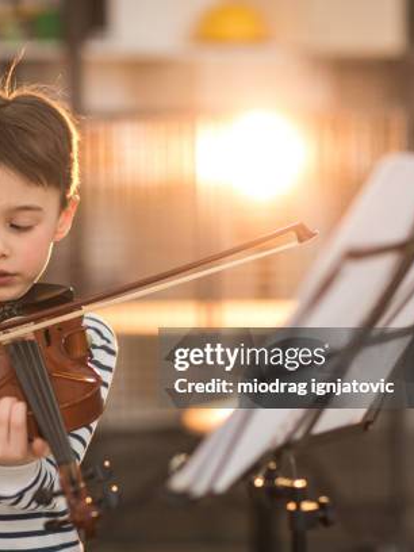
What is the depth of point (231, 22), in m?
5.399
